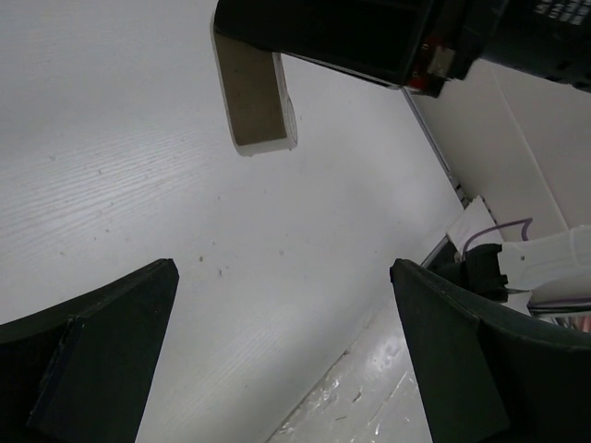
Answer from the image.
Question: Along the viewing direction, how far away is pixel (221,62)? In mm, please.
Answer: 151mm

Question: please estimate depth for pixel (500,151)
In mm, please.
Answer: 745mm

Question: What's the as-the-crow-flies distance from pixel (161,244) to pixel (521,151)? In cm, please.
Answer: 70.5cm

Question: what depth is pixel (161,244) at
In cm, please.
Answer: 38.0cm

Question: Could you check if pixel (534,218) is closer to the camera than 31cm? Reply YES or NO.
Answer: NO

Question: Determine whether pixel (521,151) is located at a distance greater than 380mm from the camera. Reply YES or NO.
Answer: YES

